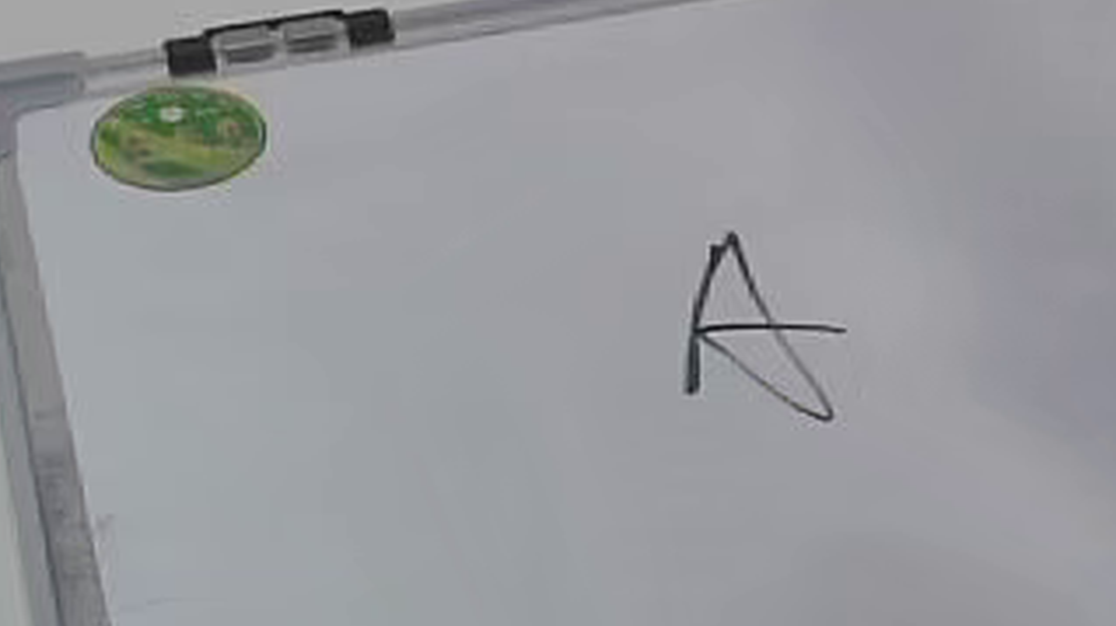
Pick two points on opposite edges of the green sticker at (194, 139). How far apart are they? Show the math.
Real span ≈ 5.5 cm
Opposite edges: (92, 139), (264, 139)
Apparent span = 264 - 92 = 172 px
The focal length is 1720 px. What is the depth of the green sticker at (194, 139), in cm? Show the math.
Depth = focal length × real span / apparent span = 1720 × 5.5 / 172 = 55.0 cm
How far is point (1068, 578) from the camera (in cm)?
41.7
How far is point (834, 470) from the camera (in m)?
0.444
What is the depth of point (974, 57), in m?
0.571
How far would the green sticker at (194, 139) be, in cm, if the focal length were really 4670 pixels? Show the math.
Depth = focal length × real span / apparent span = 4670 × 5.5 / 172 = 149.3 cm
